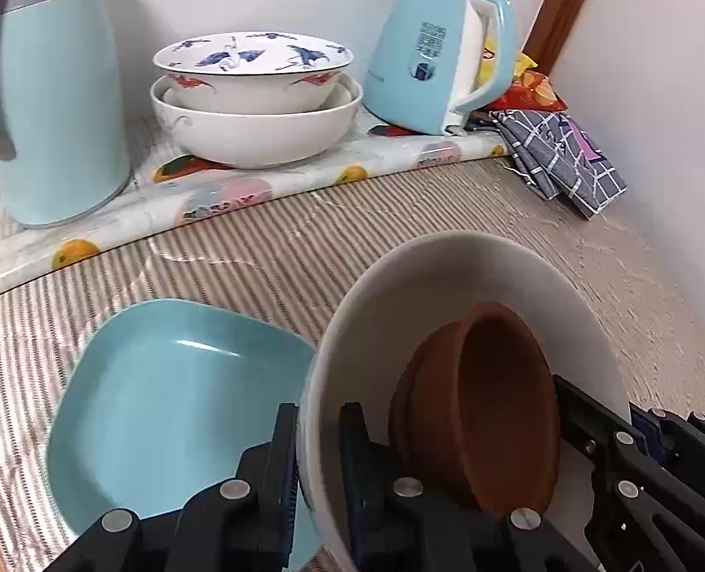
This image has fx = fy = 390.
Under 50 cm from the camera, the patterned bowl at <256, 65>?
Yes.
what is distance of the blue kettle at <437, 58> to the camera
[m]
0.382 m.
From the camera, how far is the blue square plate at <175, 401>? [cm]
18.8 cm.
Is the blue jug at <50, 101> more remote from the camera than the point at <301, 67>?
No.
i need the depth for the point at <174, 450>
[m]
0.174 m.
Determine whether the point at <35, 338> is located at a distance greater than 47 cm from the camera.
No.
